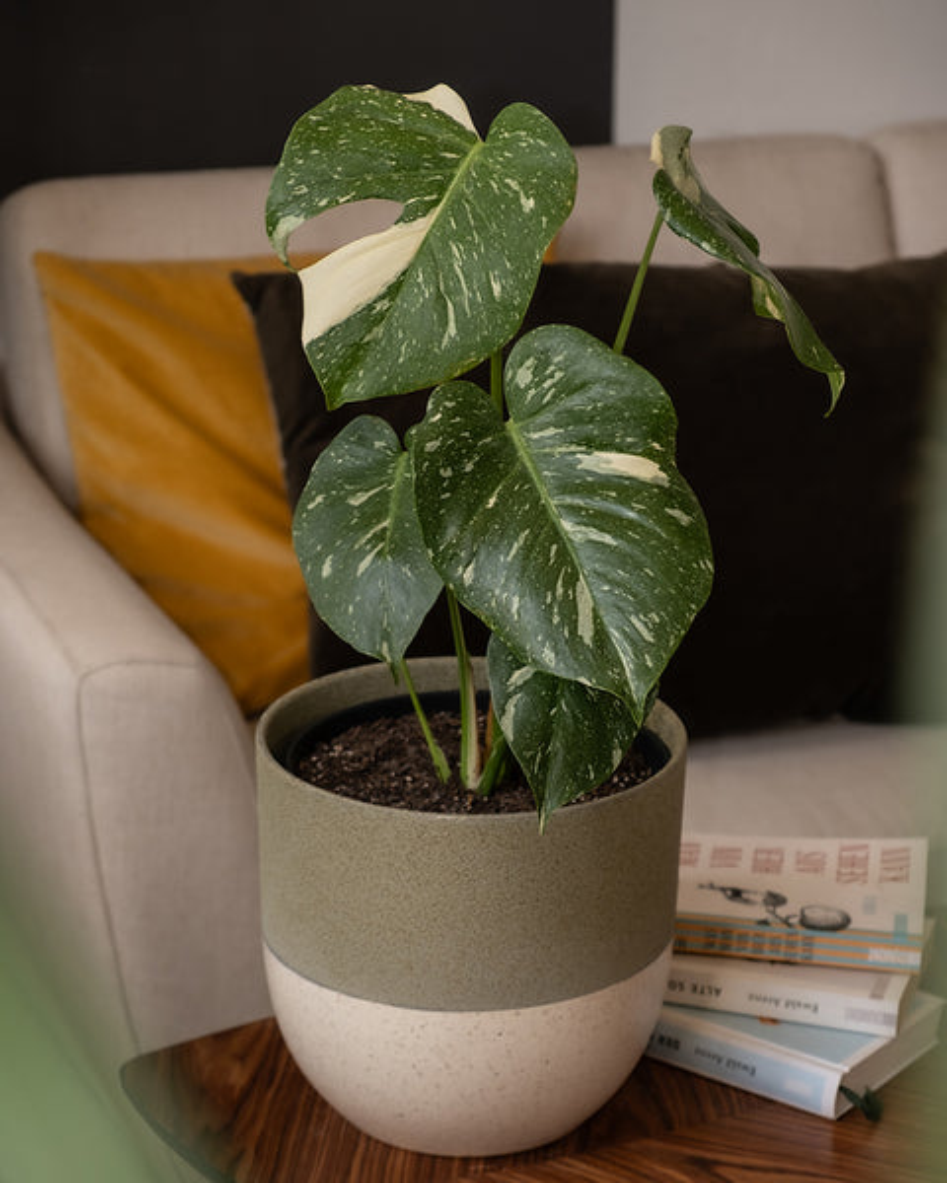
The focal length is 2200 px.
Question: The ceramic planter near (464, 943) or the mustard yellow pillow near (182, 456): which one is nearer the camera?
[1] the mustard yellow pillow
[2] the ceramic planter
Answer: 2

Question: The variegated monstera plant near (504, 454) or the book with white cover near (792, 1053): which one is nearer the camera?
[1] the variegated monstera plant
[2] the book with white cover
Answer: 1

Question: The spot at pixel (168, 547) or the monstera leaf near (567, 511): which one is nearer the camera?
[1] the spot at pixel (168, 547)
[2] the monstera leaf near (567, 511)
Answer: 2

